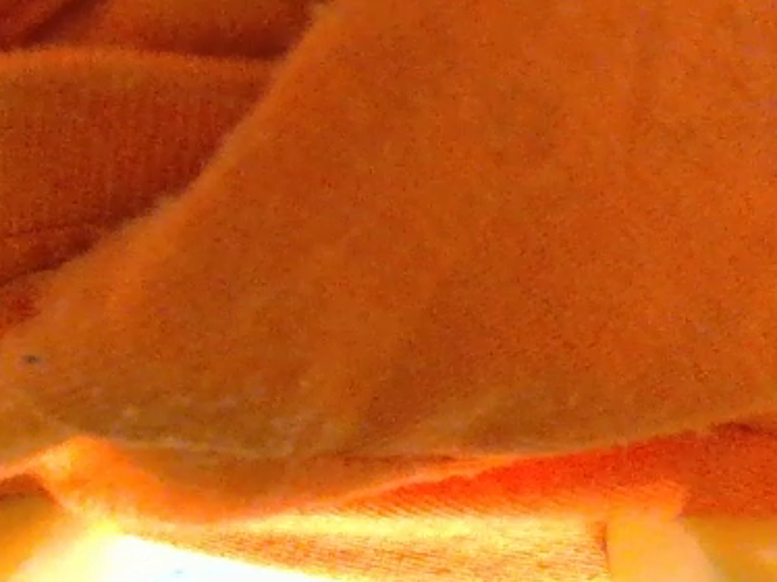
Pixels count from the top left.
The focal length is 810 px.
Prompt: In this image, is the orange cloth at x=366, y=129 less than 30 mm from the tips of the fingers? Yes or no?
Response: no

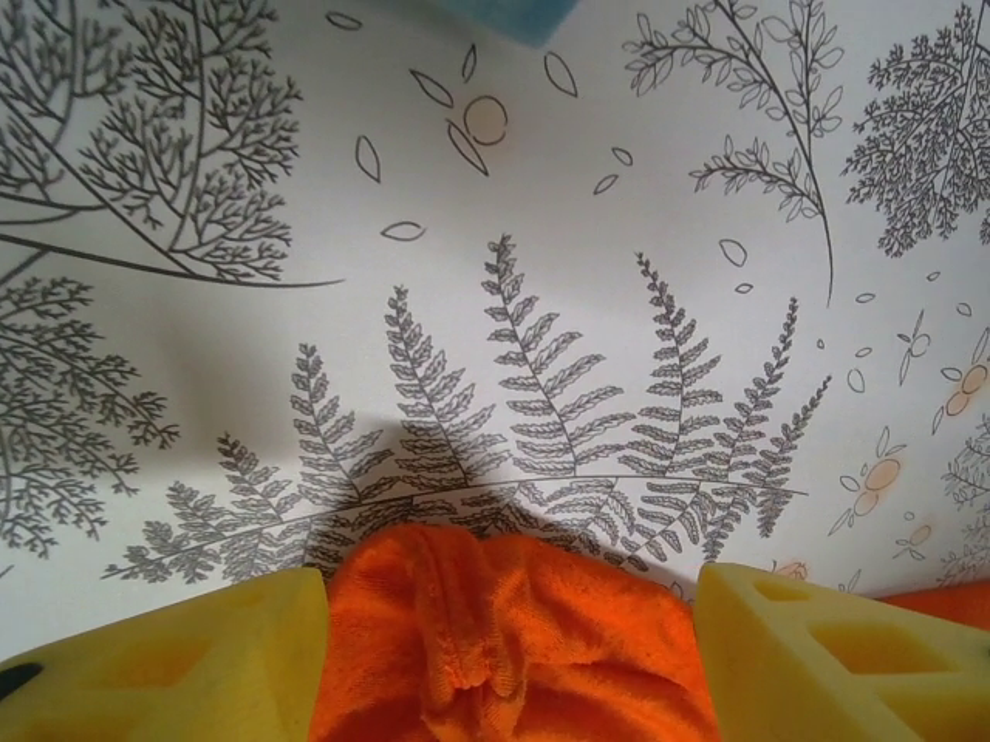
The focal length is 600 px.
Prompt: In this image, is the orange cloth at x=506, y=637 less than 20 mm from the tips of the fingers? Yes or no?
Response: no

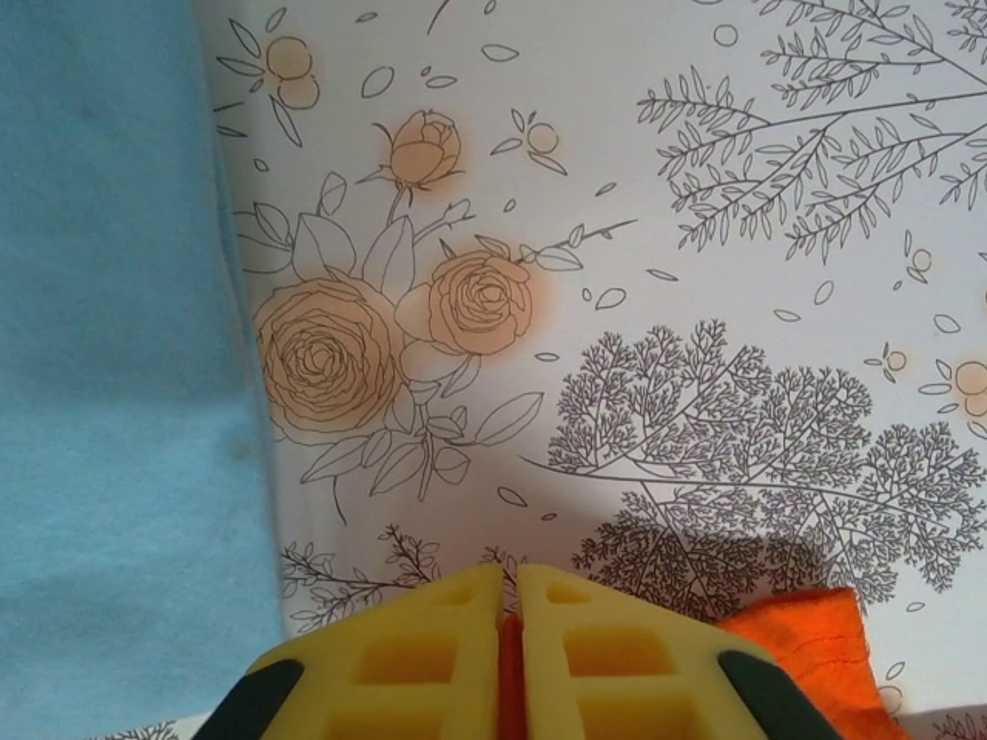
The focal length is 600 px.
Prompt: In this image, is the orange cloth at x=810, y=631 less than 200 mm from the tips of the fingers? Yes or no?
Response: yes

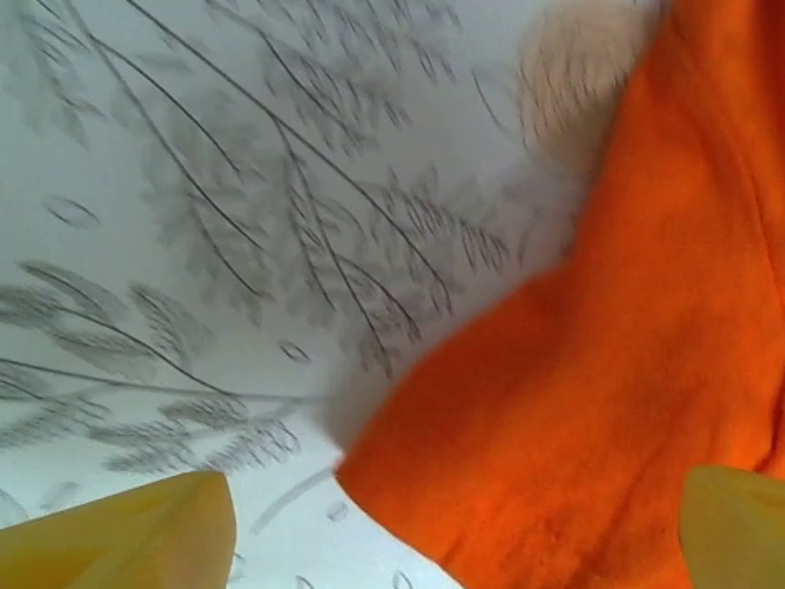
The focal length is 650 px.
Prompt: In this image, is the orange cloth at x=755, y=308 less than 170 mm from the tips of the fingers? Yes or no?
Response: yes

